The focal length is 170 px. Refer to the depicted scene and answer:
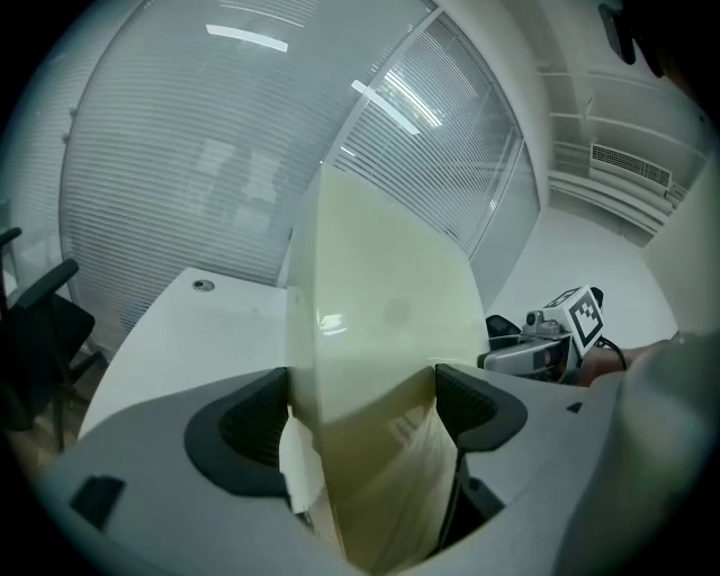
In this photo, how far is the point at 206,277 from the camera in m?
0.416

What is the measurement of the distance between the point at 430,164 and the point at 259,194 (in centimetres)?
69.8

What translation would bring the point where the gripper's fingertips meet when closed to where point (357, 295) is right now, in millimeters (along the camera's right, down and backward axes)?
(-10, -49, 27)

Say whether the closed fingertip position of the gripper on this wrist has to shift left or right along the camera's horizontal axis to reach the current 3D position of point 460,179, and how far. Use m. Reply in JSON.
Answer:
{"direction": "right", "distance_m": 0.510}

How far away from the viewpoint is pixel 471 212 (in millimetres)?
865

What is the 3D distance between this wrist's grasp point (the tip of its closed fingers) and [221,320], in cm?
40.1

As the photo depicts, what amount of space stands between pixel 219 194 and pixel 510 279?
2.469 meters

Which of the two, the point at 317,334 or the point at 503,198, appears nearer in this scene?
the point at 317,334

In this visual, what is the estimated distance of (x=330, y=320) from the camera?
7.1 cm

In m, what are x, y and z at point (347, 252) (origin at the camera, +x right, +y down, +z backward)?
(-0.007, -0.018, -0.087)

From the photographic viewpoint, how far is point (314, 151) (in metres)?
0.449

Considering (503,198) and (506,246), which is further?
(506,246)

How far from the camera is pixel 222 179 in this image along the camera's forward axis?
1.230ft

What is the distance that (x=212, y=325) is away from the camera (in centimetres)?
30.2

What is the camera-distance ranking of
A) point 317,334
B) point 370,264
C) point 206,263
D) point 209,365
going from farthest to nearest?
point 206,263
point 209,365
point 370,264
point 317,334

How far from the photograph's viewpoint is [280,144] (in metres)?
0.398

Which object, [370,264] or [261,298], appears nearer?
[370,264]

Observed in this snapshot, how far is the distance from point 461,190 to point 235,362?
113.0 cm

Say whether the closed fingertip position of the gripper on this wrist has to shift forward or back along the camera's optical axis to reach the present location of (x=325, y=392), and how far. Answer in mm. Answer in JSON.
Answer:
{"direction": "back", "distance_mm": 47}

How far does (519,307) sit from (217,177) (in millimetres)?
2528

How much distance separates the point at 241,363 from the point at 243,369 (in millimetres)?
14

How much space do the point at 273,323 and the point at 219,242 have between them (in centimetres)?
35.1

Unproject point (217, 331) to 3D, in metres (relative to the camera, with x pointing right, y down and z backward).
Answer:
(-0.311, 0.096, -0.299)

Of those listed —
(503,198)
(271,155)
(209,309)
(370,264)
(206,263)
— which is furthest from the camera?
(503,198)

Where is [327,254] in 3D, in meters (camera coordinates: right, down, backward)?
(-0.016, -0.016, -0.080)

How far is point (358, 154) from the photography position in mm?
510

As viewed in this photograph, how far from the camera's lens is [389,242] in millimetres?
106
